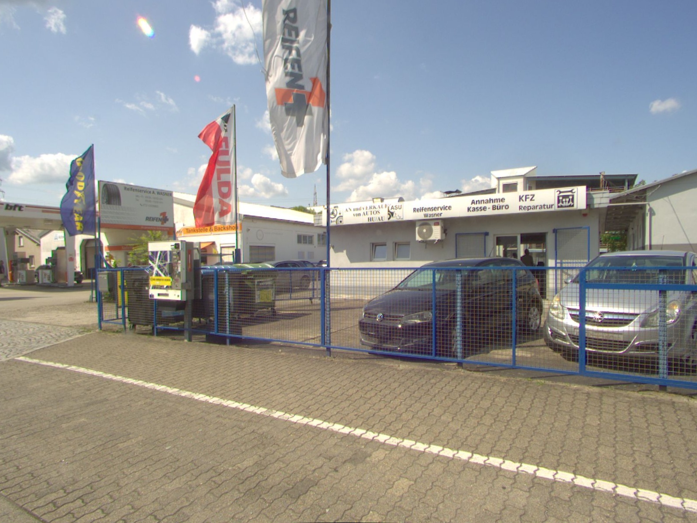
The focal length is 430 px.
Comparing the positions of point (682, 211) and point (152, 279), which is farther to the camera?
point (682, 211)

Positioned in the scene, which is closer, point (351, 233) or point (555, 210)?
point (555, 210)

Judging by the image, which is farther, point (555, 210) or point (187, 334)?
point (555, 210)

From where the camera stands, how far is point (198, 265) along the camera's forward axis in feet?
25.9

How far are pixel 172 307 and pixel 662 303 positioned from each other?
7370 millimetres

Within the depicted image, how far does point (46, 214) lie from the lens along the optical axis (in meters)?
26.4

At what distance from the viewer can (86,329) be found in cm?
934

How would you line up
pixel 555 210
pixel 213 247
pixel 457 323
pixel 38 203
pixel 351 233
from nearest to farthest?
pixel 457 323 → pixel 555 210 → pixel 351 233 → pixel 38 203 → pixel 213 247

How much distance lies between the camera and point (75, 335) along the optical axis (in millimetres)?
8555

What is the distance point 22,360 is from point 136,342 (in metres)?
1.64

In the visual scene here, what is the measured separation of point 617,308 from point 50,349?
8688 millimetres

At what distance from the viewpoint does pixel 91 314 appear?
1264 centimetres

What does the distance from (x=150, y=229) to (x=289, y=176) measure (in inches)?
226

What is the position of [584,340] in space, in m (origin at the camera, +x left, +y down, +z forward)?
(-2.99, 0.96, 5.44)

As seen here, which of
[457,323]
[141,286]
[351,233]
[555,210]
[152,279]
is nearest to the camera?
[457,323]

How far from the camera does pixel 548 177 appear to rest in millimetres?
71996

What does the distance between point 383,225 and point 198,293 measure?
948 centimetres

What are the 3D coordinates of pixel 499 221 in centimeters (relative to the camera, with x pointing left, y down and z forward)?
(-492, -127, 1406)

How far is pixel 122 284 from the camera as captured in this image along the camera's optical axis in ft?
29.1

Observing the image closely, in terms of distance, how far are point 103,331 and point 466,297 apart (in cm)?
785

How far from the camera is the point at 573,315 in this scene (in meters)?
5.46

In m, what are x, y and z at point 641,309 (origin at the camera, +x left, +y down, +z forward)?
(-3.49, 0.55, 5.13)

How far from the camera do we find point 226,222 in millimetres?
13022
